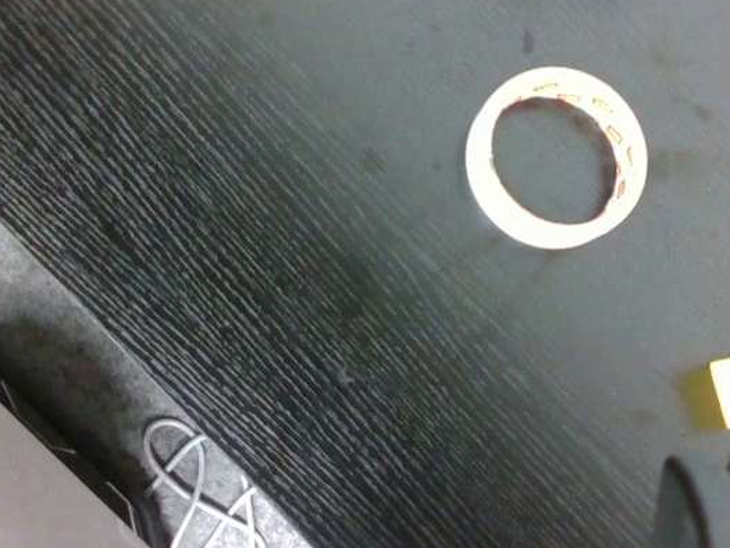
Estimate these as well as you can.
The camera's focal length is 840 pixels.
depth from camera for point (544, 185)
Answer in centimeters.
Somewhere near 46.6 cm.
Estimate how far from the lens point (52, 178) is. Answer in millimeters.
That's 415 mm.
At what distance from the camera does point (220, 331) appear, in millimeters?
Somewhere near 416 mm.
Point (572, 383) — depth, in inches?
Around 17.6 in.
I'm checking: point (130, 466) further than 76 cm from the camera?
Yes.
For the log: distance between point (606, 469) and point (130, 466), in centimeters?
That's roughly 83.2 cm.
